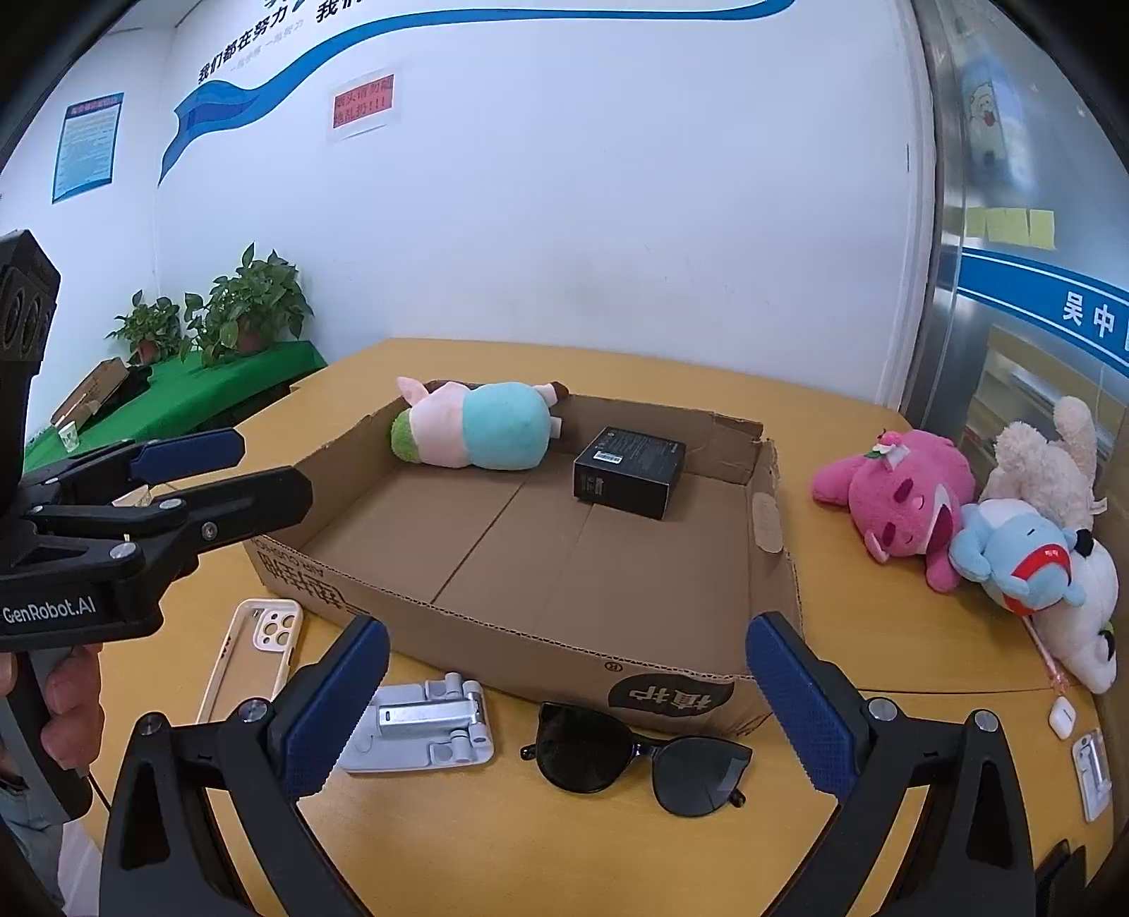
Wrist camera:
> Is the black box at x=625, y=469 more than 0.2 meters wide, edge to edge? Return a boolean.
false
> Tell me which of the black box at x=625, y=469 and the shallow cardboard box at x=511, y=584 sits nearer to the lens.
shallow cardboard box
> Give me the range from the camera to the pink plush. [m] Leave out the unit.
0.339
